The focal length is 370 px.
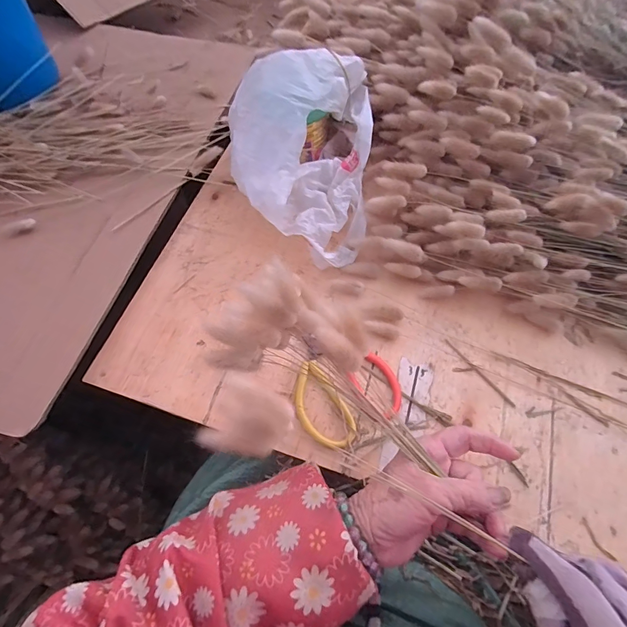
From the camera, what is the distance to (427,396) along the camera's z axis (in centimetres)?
40.3

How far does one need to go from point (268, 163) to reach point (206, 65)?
40.5 cm

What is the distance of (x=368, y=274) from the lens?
1.538 ft

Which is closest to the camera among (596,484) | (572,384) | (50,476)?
(596,484)

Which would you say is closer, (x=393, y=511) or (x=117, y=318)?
(x=393, y=511)

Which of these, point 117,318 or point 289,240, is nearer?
point 117,318

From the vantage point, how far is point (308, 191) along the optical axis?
18.15 inches

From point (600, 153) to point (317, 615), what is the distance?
0.55m

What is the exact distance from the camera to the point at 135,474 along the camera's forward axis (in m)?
0.69

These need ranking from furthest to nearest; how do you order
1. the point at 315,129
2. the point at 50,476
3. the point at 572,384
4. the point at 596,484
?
1. the point at 50,476
2. the point at 315,129
3. the point at 572,384
4. the point at 596,484

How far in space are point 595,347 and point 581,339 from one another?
0.02m

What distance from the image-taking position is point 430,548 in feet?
1.17

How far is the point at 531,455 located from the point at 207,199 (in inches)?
20.03

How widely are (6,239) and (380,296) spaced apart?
0.47 meters

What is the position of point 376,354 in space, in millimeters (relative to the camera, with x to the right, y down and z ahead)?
(72, 47, 425)

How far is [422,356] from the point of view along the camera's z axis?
1.391 feet

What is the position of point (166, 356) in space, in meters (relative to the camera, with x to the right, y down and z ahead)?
(-0.169, 0.050, 0.426)

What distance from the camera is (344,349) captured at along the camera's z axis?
262 mm

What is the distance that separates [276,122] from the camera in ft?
1.35

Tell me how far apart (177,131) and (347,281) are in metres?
0.35

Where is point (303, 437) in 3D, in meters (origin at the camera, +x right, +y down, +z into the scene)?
(-0.010, 0.128, 0.382)

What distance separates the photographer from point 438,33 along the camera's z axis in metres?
0.51

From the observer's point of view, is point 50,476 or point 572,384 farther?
point 50,476
